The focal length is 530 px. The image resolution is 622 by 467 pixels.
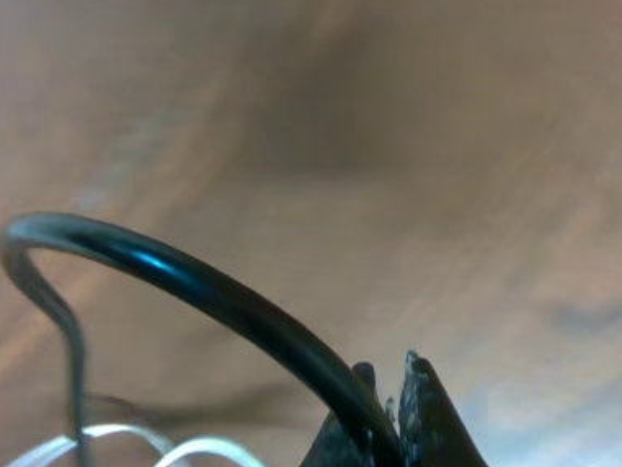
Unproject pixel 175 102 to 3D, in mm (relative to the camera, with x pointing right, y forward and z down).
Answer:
(-76, 314, -75)

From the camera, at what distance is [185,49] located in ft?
1.04

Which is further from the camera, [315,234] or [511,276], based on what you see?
[315,234]

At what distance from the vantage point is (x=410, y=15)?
0.927ft

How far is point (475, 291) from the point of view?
256 millimetres

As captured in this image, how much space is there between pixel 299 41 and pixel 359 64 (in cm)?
3.8

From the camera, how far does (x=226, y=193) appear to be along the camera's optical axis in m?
0.30

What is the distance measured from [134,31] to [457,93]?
7.66 inches

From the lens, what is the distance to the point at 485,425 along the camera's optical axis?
24.7 cm

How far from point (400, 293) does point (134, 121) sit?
0.597 feet

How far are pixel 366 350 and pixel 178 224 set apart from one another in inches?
4.89

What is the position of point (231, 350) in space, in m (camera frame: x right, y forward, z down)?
(-0.041, 0.286, 0.061)

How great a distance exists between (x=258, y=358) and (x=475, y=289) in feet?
0.39

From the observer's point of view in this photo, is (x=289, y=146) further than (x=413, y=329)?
Yes

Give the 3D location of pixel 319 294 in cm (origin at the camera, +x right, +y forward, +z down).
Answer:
(0.5, 27.7, 3.2)

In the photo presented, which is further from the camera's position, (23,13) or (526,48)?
(23,13)

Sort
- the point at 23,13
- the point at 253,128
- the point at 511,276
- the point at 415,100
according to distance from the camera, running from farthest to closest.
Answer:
the point at 23,13 → the point at 253,128 → the point at 415,100 → the point at 511,276

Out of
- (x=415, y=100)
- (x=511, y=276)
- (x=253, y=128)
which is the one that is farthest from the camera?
(x=253, y=128)

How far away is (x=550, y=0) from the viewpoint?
263 millimetres

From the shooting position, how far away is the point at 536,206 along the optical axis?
25.3 cm

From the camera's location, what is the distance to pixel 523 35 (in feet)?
0.87

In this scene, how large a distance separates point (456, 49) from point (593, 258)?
129mm

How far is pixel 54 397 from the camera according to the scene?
31.0 centimetres
